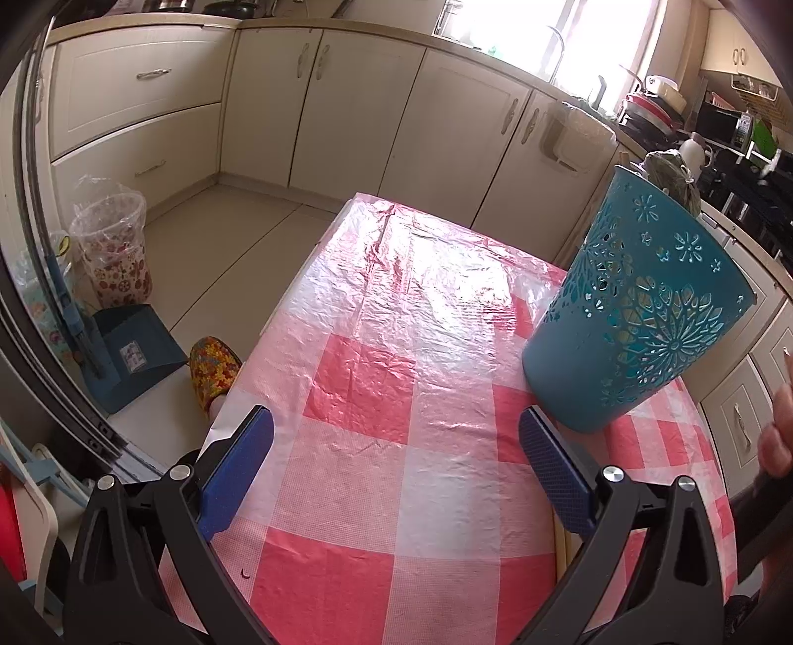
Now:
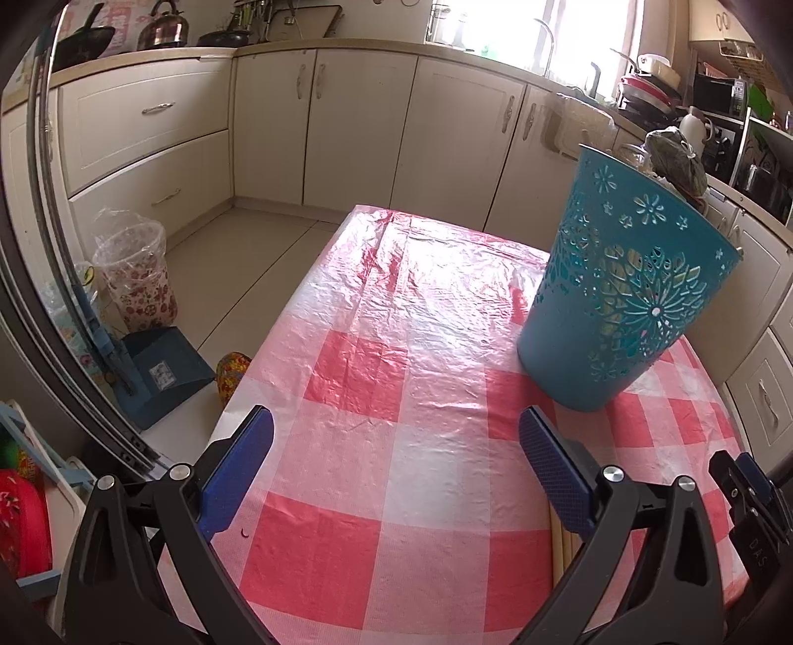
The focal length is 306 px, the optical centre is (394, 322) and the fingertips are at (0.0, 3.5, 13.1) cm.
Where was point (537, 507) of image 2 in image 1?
[543, 530]
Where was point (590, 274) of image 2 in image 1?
[617, 301]
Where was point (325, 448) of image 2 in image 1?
[330, 475]
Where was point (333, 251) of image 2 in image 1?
[334, 242]
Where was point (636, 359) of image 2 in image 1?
[646, 388]
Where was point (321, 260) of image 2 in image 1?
[320, 251]
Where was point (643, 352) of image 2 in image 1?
[654, 381]
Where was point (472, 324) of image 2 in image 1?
[478, 334]
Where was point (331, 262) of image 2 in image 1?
[332, 254]
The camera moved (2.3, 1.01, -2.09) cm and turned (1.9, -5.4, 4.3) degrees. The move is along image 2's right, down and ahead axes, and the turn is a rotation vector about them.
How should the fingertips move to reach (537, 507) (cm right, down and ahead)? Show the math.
Same point in image 1: (543, 530)
Lens distortion: too large to triangulate
Depth ≈ 13.3 cm
Right of the camera ≈ 7.9 cm
Down from the camera ≈ 10.2 cm
Offset = (right, down, depth) − fingertips = (7.9, 10.2, 13.3) − (0.0, 3.5, 13.1) = (7.9, 6.7, 0.2) cm
Would closing now pinch that exact spot? no
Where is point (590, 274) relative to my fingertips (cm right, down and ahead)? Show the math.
Same point in image 1: (617, 301)
Lens distortion: too large to triangulate
Depth ≈ 14.4 cm
Right of the camera ≈ 10.9 cm
Down from the camera ≈ -2.7 cm
Offset = (right, down, depth) − fingertips = (10.9, -2.7, 14.4) − (0.0, 3.5, 13.1) = (10.9, -6.2, 1.3) cm
Would closing now pinch that exact spot? no
